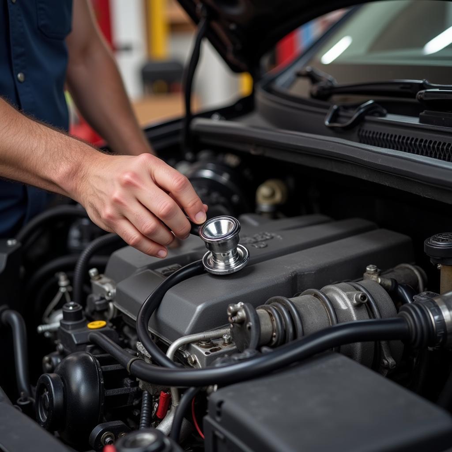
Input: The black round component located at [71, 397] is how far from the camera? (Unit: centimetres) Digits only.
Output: 127
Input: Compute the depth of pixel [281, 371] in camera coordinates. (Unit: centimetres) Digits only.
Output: 113
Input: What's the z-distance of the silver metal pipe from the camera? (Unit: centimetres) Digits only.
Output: 121
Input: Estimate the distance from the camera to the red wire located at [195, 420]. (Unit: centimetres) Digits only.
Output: 124
